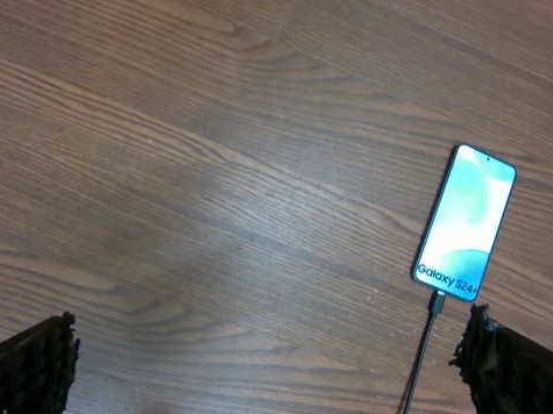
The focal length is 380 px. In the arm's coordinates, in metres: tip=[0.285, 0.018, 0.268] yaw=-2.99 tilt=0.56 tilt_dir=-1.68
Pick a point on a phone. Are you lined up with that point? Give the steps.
Phone: pixel (452, 262)
Going straight down, the gripper lands at: (211, 264)
Gap right in the picture ≈ 0.249 m
Gap up in the picture ≈ 0.001 m
Picture right, in the arm's axes = (cos(yaw), sin(yaw)) = (cos(-2.99), sin(-2.99)) = (-0.989, -0.151)
Picture up, in the arm's axes = (-sin(yaw), cos(yaw)) = (0.151, -0.989)
Move = gap right × picture right + gap up × picture up = 0.249 × (-0.989, -0.151) + 0.001 × (0.151, -0.989) = (-0.246, -0.039) m
New position = tip + move = (0.285, 0.018) + (-0.246, -0.039) = (0.039, -0.021) m
Distance to move = √((-0.246)² + (-0.039)²) = 0.249 m
Lined up (within 0.02 m)? 0.249 ≥ 0.02, so no
